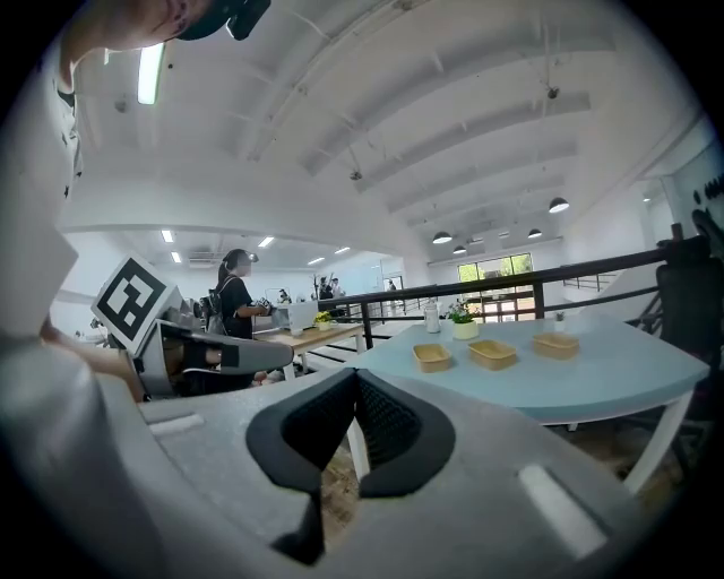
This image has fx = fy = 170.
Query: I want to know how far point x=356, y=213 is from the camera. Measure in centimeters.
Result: 418.8
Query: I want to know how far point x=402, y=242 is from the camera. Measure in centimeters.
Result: 557.9
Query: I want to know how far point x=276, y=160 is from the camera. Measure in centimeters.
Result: 249.7
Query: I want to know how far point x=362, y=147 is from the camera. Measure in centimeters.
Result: 266.9
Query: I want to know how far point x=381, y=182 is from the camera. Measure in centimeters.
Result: 390.4
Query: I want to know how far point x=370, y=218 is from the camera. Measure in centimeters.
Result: 453.9
